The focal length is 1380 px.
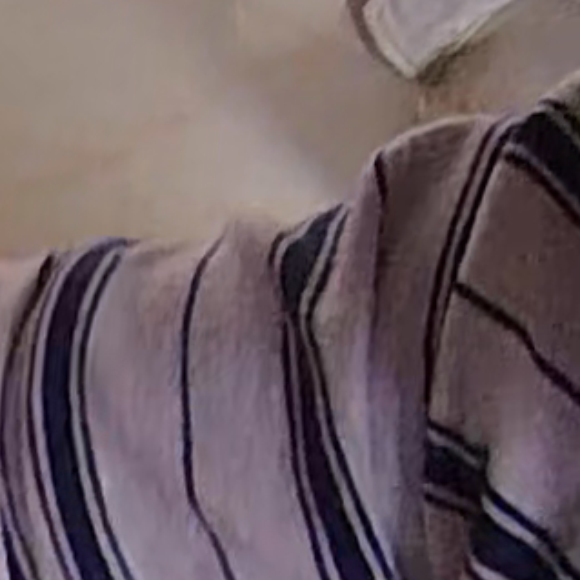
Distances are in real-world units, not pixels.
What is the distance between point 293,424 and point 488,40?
94.2cm

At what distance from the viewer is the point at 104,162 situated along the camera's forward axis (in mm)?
1470

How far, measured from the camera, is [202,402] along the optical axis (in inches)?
11.45

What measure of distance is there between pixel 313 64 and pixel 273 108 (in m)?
0.065

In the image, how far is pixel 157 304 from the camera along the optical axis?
307mm

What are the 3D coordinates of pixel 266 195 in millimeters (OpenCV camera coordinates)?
(-27, -108, 1585)

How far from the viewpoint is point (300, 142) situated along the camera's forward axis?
1.572 m

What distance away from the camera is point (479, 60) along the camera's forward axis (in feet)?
3.839

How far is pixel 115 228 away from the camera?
1524 mm

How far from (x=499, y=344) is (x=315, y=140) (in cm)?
135.2

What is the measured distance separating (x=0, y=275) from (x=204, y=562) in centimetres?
9.6

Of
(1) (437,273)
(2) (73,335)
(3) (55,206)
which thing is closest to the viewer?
(1) (437,273)

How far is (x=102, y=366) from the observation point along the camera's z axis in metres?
0.299

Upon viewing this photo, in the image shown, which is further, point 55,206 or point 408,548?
point 55,206

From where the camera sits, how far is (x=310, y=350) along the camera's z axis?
27.5cm

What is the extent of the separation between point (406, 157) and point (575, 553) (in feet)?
0.293

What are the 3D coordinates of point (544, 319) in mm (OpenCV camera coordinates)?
(46, 5, 248)

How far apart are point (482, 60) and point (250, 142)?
1.395ft

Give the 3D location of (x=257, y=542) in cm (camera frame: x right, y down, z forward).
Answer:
(-0.7, 5.1, 27.7)

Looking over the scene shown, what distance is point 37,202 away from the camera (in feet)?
4.810

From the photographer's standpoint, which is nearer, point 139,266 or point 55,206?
point 139,266

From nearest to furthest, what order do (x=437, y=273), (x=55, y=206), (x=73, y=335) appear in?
(x=437, y=273), (x=73, y=335), (x=55, y=206)
